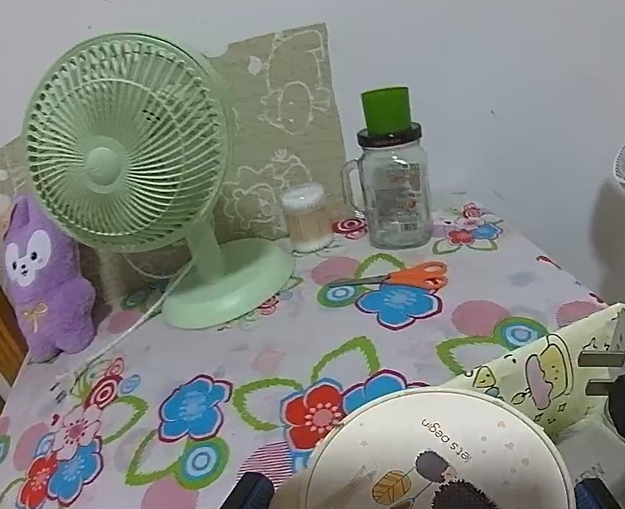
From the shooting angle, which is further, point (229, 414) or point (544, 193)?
point (544, 193)

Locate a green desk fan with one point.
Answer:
(141, 174)

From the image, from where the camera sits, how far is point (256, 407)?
0.350 m

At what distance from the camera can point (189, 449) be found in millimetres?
327

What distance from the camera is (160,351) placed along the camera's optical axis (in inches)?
18.29

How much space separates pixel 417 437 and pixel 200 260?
0.437m

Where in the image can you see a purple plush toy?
[44,282]

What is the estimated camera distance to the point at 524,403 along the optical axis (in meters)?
0.202

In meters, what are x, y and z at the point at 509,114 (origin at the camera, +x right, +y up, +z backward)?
(0.283, 0.228, -0.613)

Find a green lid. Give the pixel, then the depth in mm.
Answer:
(387, 112), 459 mm

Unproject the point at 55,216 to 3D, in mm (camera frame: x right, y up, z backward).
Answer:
(-268, 54, -407)

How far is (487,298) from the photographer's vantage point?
39.8 centimetres

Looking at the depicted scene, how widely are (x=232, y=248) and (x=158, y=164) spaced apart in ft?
0.776

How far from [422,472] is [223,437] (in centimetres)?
26.3

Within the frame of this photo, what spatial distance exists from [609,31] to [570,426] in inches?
26.82

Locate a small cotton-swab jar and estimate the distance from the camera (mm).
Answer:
[307, 217], 556 mm

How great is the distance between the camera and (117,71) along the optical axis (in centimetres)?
32.7

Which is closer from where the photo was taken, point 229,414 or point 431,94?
point 229,414

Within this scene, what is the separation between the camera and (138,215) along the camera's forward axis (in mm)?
384

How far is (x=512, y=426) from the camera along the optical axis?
0.351 ft

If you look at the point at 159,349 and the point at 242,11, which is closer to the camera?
the point at 159,349
